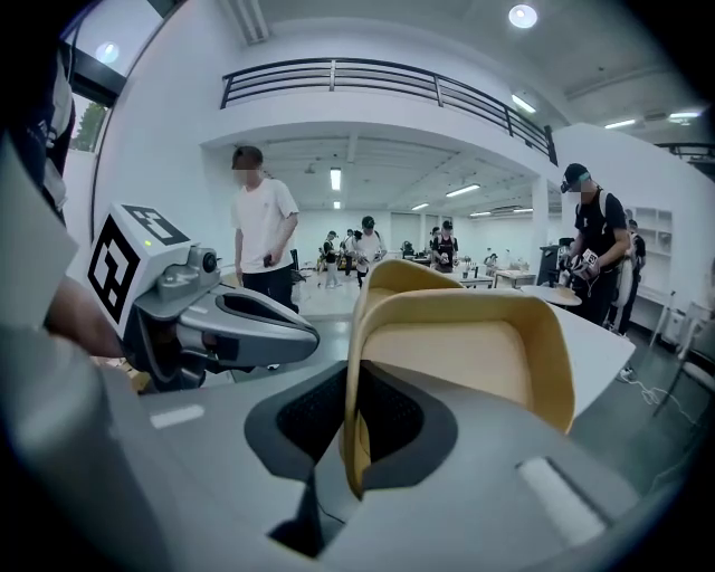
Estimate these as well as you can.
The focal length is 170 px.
Q: please estimate depth for the spot at pixel (375, 140)
A: approx. 7 feet
Q: please estimate depth for the spot at pixel (413, 131)
A: approx. 5 feet
Q: please estimate depth for the spot at pixel (456, 151)
A: approx. 7 feet
Q: please estimate depth for the spot at pixel (454, 182)
A: approx. 12 feet
Q: please estimate depth for the spot at pixel (230, 194)
A: approx. 7 feet
Q: please estimate depth for the spot at pixel (340, 134)
A: approx. 7 feet
Q: What's the straight distance from the spot at pixel (375, 140) over to the spot at pixel (454, 182)?
A: approx. 9 feet
Q: how far between the spot at pixel (379, 173) and the spot at pixel (340, 134)
A: approx. 6 feet
